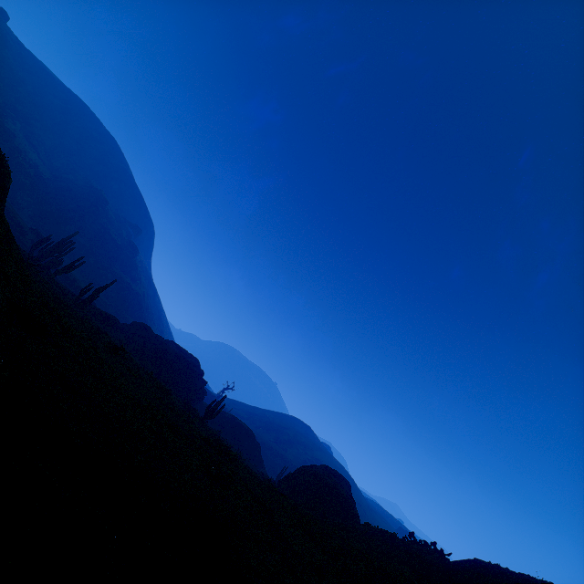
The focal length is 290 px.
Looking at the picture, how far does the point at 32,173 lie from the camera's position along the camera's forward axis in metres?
61.4

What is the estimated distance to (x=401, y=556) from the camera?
12531 mm

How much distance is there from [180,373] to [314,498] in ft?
73.7

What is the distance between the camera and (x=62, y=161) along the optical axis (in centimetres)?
7775

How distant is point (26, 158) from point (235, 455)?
3175 inches

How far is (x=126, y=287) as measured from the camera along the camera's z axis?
6831 cm

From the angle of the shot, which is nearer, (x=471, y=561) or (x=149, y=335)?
(x=471, y=561)

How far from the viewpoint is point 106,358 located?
35.8 ft

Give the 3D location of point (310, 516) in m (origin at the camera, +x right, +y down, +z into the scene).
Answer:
(0.71, 8.50, 11.03)

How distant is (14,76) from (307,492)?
109522 mm

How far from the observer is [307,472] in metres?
24.1

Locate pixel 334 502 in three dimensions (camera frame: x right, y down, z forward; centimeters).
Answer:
(298, 1478, 2052)

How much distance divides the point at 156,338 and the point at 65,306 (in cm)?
2480

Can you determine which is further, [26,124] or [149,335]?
[26,124]

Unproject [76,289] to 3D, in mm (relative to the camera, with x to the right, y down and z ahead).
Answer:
(-33535, -354, 45375)

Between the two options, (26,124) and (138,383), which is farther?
(26,124)

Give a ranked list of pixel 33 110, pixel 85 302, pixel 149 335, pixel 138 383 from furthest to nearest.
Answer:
pixel 33 110
pixel 149 335
pixel 85 302
pixel 138 383

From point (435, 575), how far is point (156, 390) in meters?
15.5

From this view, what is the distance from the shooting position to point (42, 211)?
58594mm

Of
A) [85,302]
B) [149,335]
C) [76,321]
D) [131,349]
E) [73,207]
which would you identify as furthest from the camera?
[73,207]

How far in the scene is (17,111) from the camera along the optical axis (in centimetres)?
6800

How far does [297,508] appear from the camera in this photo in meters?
11.3

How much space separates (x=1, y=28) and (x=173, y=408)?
11634 cm
